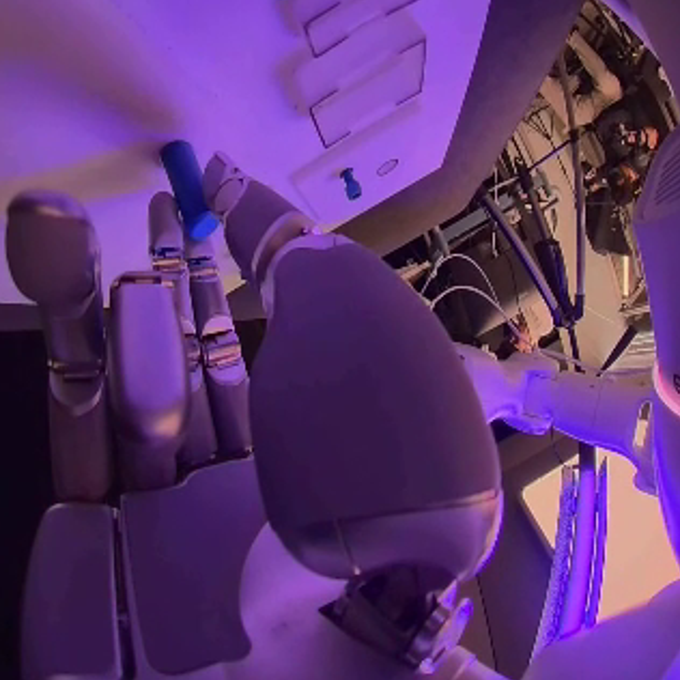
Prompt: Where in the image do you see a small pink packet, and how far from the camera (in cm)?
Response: Not visible.

Prompt: does the small blue peg seen at (186,188) sit further than 6 cm away from the lens
Response: Yes.

